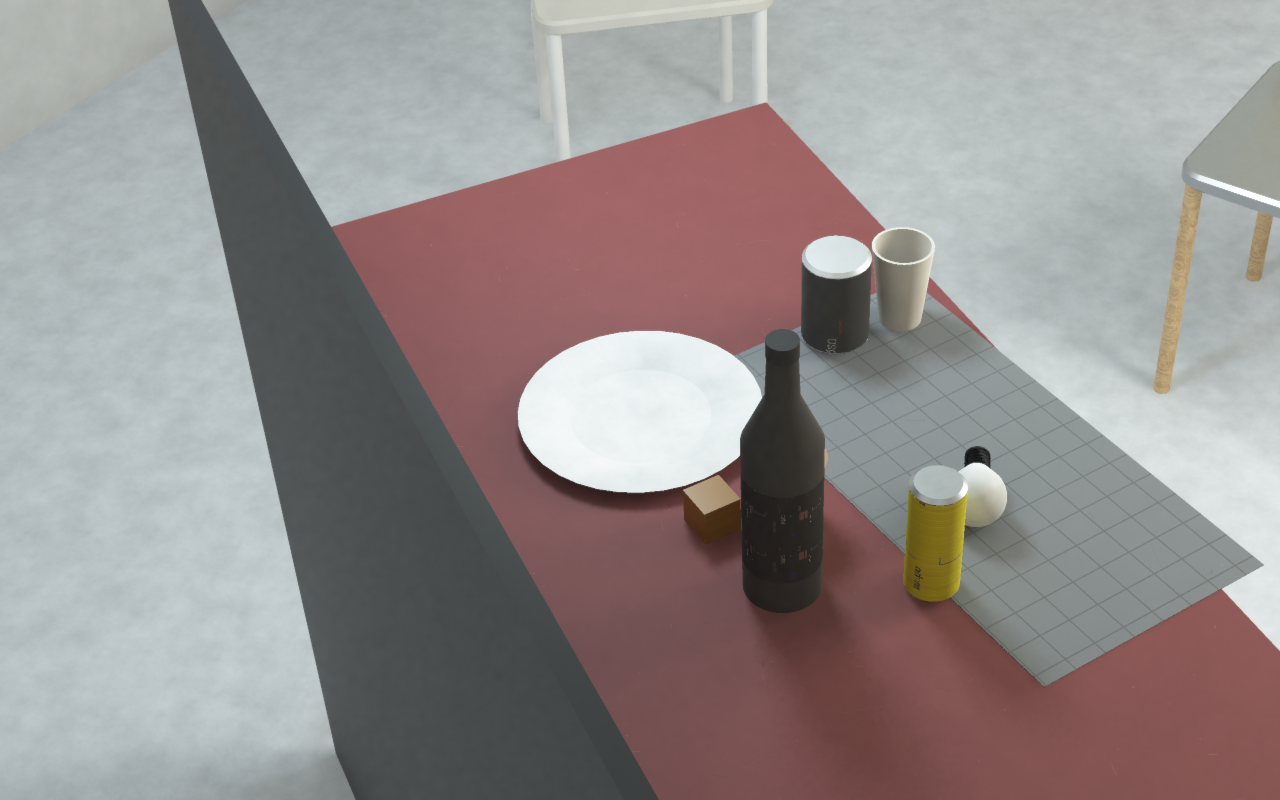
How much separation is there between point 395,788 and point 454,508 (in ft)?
3.25

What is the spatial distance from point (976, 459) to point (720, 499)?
0.26 meters

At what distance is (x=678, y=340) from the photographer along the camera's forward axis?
2206mm

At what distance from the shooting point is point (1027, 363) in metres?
3.59

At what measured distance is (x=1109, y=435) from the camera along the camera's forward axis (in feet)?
11.28

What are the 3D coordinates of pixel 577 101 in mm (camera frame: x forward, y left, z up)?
(4302, 132, 631)

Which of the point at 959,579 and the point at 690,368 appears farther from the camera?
the point at 690,368

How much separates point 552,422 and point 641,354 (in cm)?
14.1

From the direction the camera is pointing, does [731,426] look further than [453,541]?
Yes

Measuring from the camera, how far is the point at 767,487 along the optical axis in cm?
181.3

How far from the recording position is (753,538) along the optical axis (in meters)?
1.87

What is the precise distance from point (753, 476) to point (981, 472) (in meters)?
0.27

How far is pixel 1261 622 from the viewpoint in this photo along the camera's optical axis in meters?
3.10

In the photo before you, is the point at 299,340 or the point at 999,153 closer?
the point at 299,340

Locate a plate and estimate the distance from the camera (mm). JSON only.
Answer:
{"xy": [638, 411], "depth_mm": 2134}

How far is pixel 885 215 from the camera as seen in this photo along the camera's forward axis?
12.939 ft

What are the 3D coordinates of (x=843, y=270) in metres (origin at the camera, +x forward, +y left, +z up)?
(2.128, -0.213, 0.135)

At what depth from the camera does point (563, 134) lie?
381.4 cm
